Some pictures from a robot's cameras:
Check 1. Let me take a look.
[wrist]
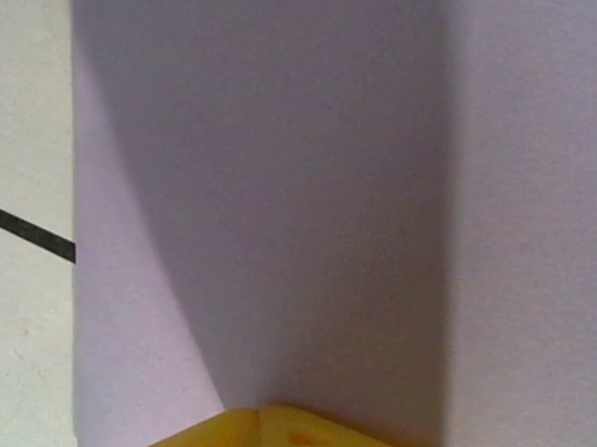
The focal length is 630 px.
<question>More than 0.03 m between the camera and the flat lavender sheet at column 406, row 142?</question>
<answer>yes</answer>
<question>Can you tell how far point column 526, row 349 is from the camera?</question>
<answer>roughly 0.071 m</answer>
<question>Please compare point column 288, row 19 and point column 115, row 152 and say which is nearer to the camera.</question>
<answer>point column 288, row 19</answer>
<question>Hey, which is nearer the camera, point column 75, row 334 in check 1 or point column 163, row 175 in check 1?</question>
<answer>point column 163, row 175 in check 1</answer>
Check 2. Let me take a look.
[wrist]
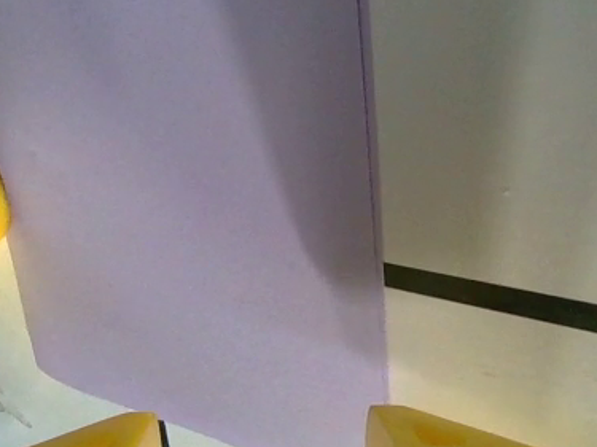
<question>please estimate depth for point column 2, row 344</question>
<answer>roughly 0.170 m</answer>
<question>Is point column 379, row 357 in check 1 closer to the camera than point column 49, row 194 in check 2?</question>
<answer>yes</answer>
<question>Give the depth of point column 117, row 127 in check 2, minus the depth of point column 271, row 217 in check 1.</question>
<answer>0.028 m</answer>
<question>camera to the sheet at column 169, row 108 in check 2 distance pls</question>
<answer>roughly 0.103 m</answer>
